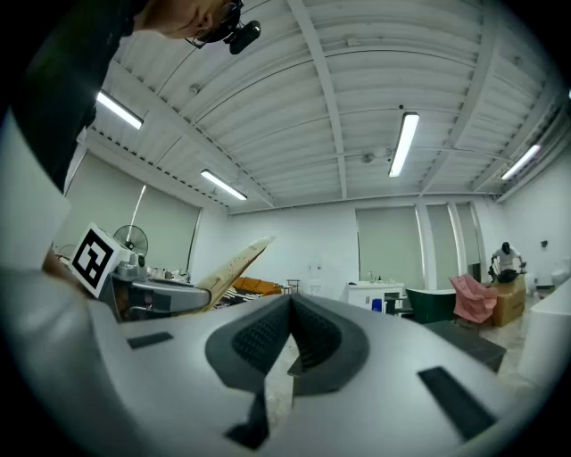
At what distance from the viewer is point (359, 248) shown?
291.6cm

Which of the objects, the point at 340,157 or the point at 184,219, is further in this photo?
the point at 184,219

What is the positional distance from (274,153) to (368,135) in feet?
5.10

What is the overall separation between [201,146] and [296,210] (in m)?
2.73

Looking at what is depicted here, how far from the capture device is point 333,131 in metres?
1.50

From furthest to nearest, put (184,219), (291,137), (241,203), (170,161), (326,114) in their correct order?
(241,203) > (184,219) > (170,161) > (291,137) > (326,114)

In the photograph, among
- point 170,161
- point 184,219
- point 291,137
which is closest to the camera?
point 291,137

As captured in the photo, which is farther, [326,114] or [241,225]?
[241,225]

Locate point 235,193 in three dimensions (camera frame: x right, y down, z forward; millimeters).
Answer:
(-1205, -774, 2884)

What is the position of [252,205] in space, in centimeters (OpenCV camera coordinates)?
(-113.7, -69.6, 421.8)

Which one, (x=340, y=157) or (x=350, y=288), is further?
(x=350, y=288)

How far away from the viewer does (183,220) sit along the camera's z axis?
132.94 inches

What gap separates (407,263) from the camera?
2.40m

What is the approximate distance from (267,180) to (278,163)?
651mm

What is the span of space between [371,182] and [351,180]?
1.576 feet

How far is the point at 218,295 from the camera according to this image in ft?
0.61

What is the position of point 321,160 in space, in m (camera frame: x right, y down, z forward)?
(0.598, -1.209, 2.243)

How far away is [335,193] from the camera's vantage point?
3.27 metres

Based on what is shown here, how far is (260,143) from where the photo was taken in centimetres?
197.2

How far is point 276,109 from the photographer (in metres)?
1.40

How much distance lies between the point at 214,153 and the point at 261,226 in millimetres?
2450

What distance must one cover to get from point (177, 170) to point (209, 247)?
2.46m

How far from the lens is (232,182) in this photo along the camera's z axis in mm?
3040
